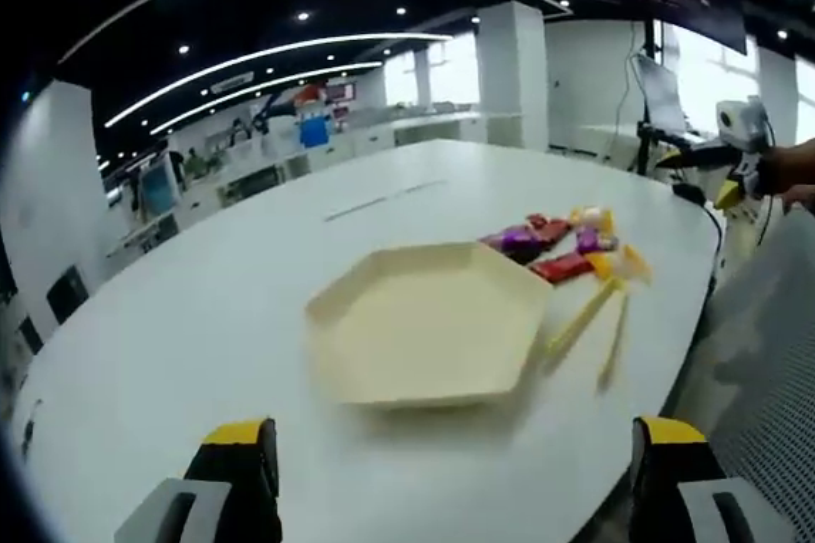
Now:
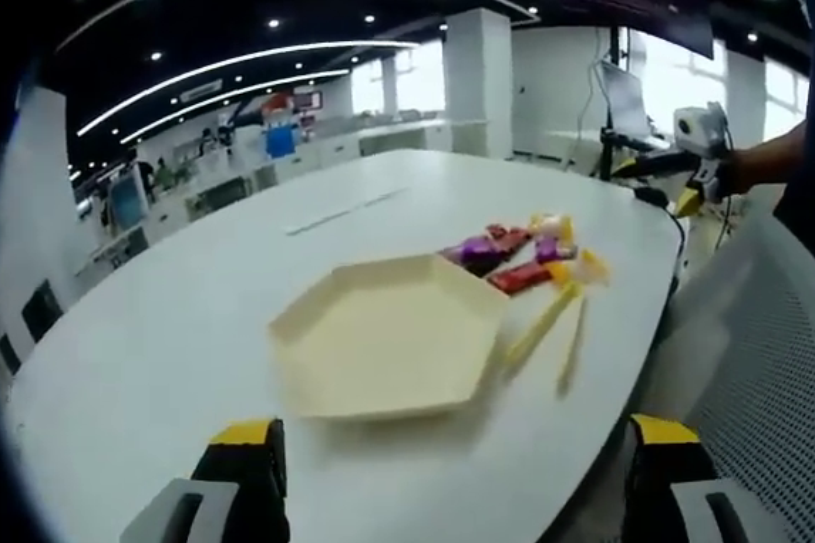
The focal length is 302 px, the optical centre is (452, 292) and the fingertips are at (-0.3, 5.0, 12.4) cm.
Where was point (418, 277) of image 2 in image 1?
[459, 264]
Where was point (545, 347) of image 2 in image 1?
[586, 341]
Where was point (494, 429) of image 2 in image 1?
[532, 423]
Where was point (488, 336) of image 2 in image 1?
[530, 325]
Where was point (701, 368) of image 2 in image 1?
[735, 373]
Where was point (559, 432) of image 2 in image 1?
[597, 430]
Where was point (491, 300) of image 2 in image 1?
[534, 289]
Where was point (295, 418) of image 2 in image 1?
[328, 404]
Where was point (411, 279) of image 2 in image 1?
[451, 265]
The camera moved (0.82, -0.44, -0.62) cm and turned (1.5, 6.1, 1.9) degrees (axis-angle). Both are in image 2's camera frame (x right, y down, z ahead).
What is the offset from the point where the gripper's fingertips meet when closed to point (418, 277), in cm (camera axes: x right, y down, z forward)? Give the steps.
In image 1: (459, 264)
Lens distortion: small
Corrected for the turn = (459, 264) rotated by (-1.5, -6.1, -1.9) degrees = (426, 272)
Shift in x = 426 - 418 = 8 px, too small to triangulate
Depth: about 34.0 cm
Right of the camera = (x - centre x) * depth / focal length = (418 - 452) * 34.0 / 302 = -3.8 cm
Down from the camera = (y - centre y) * depth / focal length = (277 - 292) * 34.0 / 302 = -1.7 cm
Offset = (right, down, depth) - fingertips = (-3.8, -1.7, 34.0) - (-0.3, 5.0, 12.4) = (-3.5, -6.7, 21.6) cm
Between the fingers? no
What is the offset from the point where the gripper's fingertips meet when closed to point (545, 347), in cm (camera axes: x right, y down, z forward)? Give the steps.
In image 1: (586, 341)
Lens distortion: small
Corrected for the turn = (586, 341) rotated by (-1.5, -6.1, -1.9) degrees = (551, 343)
Shift in x = 551 - 545 = 6 px, too small to triangulate
Depth: about 26.0 cm
Right of the camera: about 8.3 cm
Down from the camera: about 4.9 cm
Offset = (right, down, depth) - fingertips = (8.3, 4.9, 26.0) - (-0.3, 5.0, 12.4) = (8.6, -0.1, 13.6) cm
Between the fingers? no
